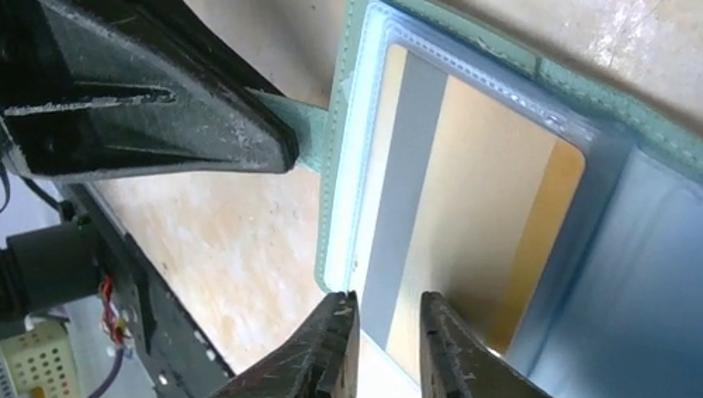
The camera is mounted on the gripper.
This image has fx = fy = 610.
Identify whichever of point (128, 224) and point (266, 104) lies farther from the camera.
Point (128, 224).

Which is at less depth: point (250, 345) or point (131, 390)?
Point (250, 345).

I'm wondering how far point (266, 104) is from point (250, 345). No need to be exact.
0.16 m.

